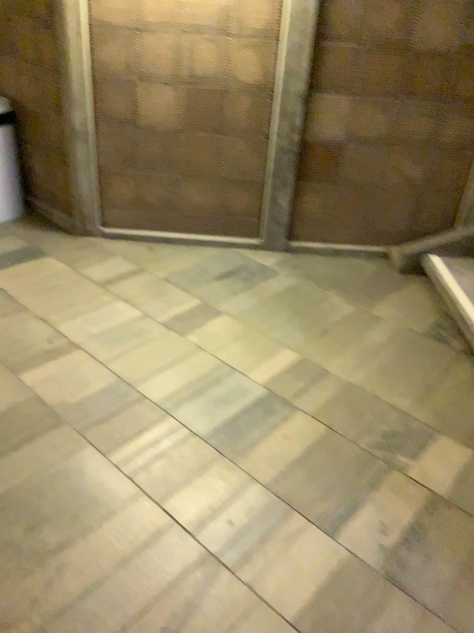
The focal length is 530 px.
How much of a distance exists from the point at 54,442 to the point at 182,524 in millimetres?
579

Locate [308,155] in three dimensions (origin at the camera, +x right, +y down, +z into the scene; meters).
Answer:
(0.43, -0.91, 3.12)

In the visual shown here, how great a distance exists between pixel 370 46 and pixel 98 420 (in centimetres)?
233

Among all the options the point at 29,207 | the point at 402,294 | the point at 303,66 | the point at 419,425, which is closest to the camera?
the point at 419,425

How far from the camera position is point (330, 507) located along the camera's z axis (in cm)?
174

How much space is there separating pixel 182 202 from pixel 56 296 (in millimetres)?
1007

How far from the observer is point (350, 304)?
2.90 meters

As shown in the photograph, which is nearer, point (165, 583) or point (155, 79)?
point (165, 583)

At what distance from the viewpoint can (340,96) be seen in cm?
294

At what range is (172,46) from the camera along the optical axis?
283 cm

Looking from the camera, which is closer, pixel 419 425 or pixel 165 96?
pixel 419 425

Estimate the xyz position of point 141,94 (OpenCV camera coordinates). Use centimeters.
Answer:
(-53, -120, 295)

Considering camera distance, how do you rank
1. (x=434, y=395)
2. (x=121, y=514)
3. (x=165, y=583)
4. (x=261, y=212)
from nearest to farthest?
(x=165, y=583), (x=121, y=514), (x=434, y=395), (x=261, y=212)

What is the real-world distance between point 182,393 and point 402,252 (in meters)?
1.87

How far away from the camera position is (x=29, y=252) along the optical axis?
10.5ft

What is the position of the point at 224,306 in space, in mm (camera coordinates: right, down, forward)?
(-60, -16, 2787)

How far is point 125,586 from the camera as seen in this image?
146 cm

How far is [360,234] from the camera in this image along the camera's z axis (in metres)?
3.36

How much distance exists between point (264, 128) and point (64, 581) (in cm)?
246

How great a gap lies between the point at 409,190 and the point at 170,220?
4.86ft

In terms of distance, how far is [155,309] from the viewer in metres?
2.72

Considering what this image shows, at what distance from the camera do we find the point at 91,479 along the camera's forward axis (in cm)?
176
